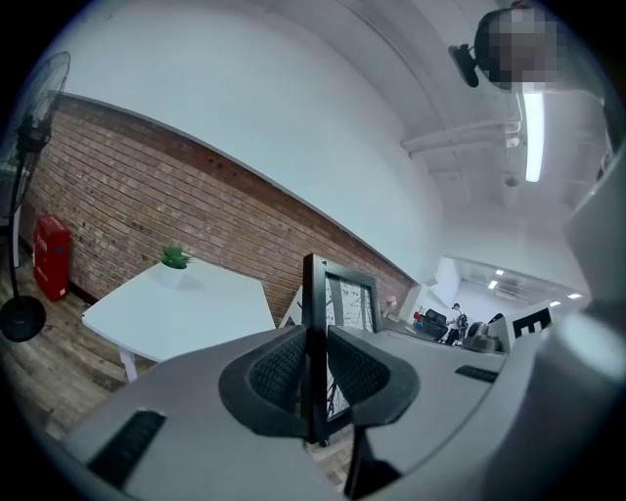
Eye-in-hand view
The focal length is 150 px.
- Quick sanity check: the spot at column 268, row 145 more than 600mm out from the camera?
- Yes.
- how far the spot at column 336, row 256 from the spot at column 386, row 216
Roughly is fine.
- The distance from the spot at column 336, row 256 to the spot at column 386, row 216 is 699mm.
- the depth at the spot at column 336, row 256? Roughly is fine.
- From the viewpoint of this photo, the spot at column 336, row 256 is 1412mm away.
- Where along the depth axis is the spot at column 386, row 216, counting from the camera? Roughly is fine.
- The spot at column 386, row 216 has a depth from the camera of 1466mm.
